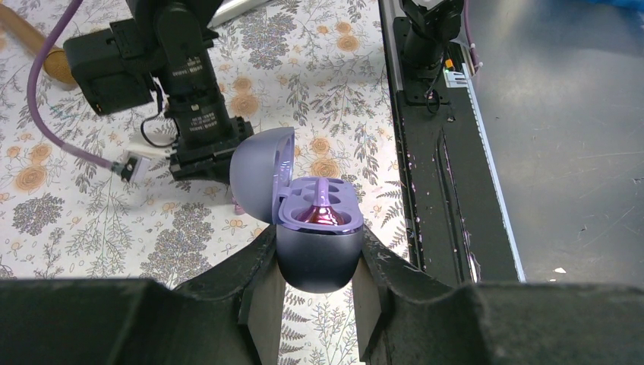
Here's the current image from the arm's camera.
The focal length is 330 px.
(1) Next: the spot at column 502, row 88 or the spot at column 228, row 341, which is closer to the camera?
Solution: the spot at column 228, row 341
(2) checking depth order, the spot at column 279, row 116 or the spot at column 154, row 151 nearer the camera?
Solution: the spot at column 154, row 151
(3) Give the depth of the spot at column 41, row 35 relative to the camera.
Solution: 533 millimeters
(4) How far is the spot at column 29, row 196 from me, looking through this camera?
Solution: 441 millimeters
(5) If I'm looking through this camera, how far away is the spot at column 273, row 122?
Solution: 506 millimeters
(6) Please determine how far apart the spot at column 41, row 35 and the spot at column 279, row 116 are.
Solution: 420 millimeters
